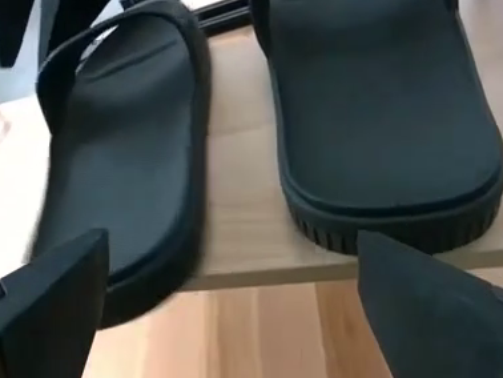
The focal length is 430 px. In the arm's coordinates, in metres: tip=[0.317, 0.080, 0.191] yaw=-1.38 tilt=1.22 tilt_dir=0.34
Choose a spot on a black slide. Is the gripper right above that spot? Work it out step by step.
Black slide: pixel (394, 164)
Where the gripper would land: (295, 356)
Gap right in the image ≈ 0.052 m
Gap up in the image ≈ 0.053 m
Image right, in the arm's axes = (cos(yaw), sin(yaw)) = (cos(-1.38), sin(-1.38)) = (0.190, -0.982)
Image up, in the arm's axes = (-sin(yaw), cos(yaw)) = (0.982, 0.190)
Move = gap right × image right + gap up × image up = 0.052 × (0.190, -0.982) + 0.053 × (0.982, 0.190) = (0.062, -0.041) m
New position = tip + move = (0.317, 0.080) + (0.062, -0.041) = (0.379, 0.039) m
Distance to move = √(0.062² + (-0.041)²) = 0.074 m
Lined up (within 0.02 m)? 0.074 ≥ 0.02, so no
